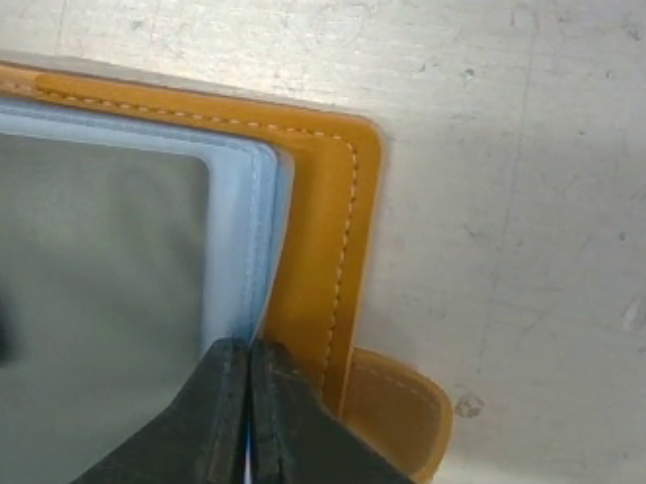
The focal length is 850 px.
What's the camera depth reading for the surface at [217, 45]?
0.135 m.
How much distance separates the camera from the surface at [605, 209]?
0.134 m.
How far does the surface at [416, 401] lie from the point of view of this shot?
0.151 m.
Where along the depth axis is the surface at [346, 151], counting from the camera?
0.137 m.
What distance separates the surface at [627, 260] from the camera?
0.136 m.
